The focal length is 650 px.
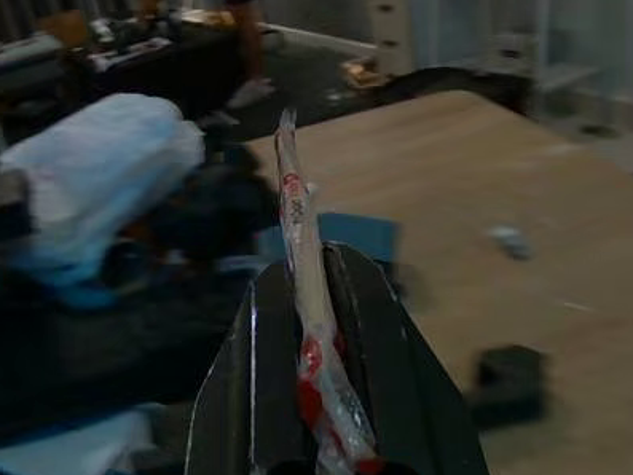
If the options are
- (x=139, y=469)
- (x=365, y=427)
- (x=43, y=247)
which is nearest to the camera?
(x=365, y=427)

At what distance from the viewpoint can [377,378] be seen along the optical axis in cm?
7.4

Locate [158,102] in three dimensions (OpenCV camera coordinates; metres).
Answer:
(-0.110, -0.093, 0.435)

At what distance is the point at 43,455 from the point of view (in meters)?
0.31

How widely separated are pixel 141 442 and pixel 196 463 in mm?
276

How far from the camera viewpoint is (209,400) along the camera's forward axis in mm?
76

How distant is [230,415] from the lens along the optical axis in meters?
0.07

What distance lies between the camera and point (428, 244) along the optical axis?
48.2 centimetres

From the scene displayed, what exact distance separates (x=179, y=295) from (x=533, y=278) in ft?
0.74

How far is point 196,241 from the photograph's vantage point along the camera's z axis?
445mm

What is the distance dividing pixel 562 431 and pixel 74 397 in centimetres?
23.5

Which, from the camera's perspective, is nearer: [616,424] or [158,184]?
[616,424]

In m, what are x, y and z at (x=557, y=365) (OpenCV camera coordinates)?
(0.124, 0.066, 0.354)

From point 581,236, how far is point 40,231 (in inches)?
14.13

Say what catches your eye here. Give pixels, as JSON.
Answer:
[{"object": "long clear red-printed plastic wrapper", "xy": [300, 260]}]

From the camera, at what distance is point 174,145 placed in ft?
1.43

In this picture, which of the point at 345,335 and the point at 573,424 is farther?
the point at 573,424

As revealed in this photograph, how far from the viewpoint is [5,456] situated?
0.31 meters
